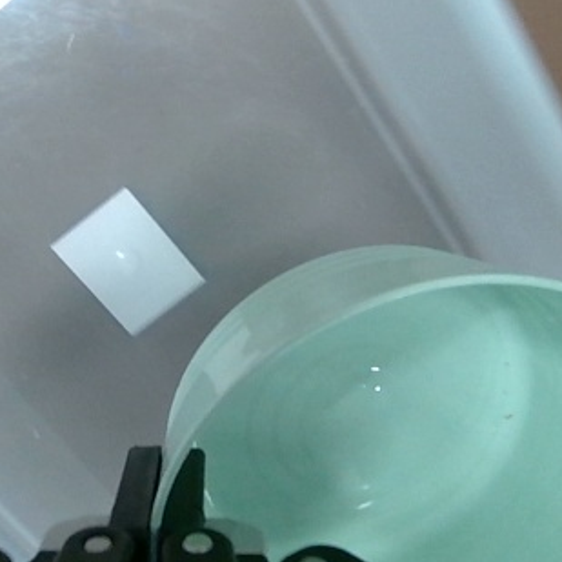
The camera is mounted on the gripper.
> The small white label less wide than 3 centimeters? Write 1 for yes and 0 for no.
0
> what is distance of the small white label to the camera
It's roughly 25.8 centimeters from the lens.
